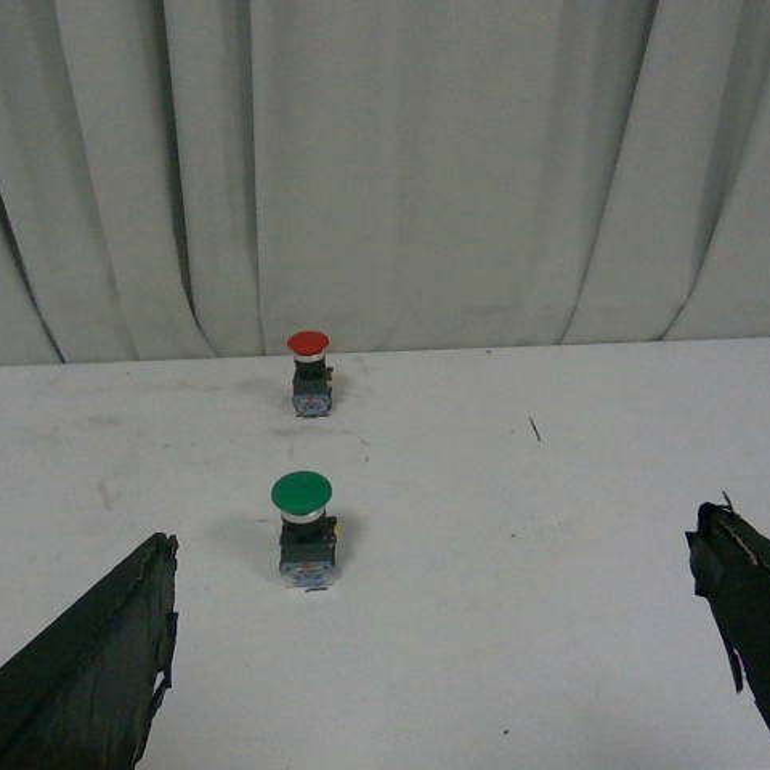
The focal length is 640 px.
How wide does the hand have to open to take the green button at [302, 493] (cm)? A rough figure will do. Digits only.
4
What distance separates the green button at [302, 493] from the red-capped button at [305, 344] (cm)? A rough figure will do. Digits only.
21
